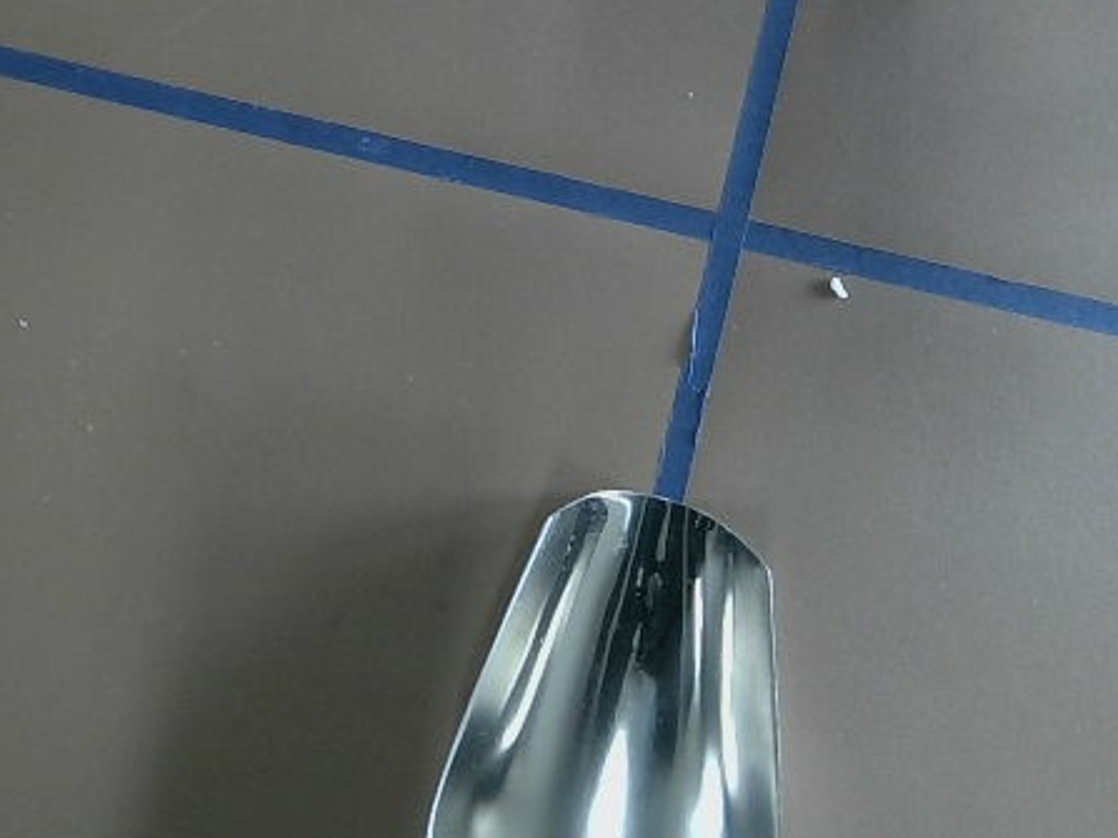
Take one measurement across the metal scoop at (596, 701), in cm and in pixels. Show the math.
Real span ≈ 9.2 cm
Edge pixels: (468, 701), (776, 701)
Span in the image = 776 − 468 = 308 px
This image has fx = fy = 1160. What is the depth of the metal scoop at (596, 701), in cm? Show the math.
Distance = focal length × real span / span in the image = 1160 × 9.2 / 308 = 34.6 cm
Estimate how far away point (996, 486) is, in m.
0.368
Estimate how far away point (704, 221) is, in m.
0.377
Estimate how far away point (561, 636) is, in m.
0.342
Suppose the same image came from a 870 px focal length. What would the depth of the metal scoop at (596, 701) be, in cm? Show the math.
Distance = focal length × real span / span in the image = 870 × 9.2 / 308 = 26.0 cm
